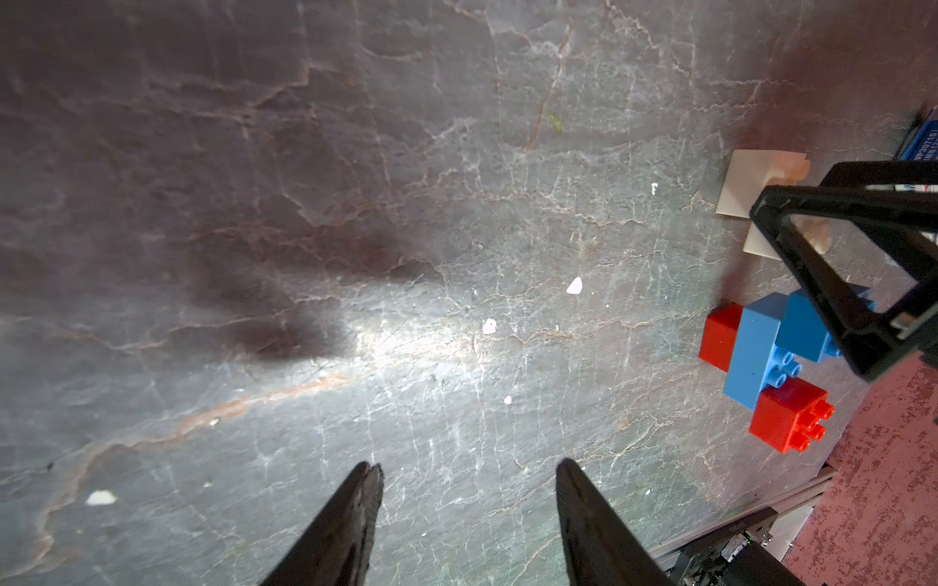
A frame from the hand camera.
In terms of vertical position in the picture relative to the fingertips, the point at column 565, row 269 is further up.
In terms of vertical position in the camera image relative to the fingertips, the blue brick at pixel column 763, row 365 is further up.
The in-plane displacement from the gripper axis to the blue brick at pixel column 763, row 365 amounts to 17.8 cm to the right and 3.7 cm down.
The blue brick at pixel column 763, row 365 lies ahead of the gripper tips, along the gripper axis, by 9.4 cm.
